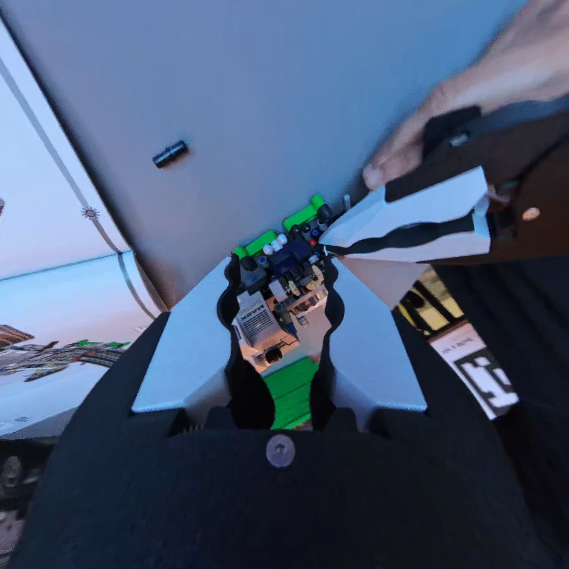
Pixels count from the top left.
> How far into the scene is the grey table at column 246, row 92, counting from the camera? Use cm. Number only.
10.6
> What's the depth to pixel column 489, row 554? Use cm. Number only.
3.8
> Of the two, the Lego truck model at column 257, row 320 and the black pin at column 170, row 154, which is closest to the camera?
black pin
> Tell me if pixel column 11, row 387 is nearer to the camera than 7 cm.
no
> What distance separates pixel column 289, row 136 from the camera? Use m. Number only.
0.130
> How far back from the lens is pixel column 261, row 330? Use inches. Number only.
6.5
